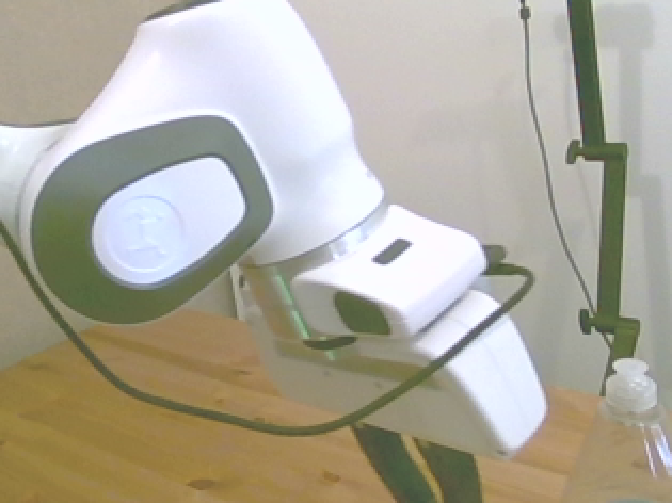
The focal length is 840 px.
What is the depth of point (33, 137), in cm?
46.1
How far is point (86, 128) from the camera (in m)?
0.38
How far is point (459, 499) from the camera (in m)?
0.46
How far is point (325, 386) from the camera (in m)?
0.49
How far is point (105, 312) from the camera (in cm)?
37.3
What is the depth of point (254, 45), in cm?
38.7
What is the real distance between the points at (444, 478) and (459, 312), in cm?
11.9
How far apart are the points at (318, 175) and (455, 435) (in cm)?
14.5
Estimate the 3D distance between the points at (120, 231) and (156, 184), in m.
0.03
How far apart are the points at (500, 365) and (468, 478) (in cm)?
10.7
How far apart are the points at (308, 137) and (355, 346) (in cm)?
12.3
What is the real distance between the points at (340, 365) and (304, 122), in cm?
14.9
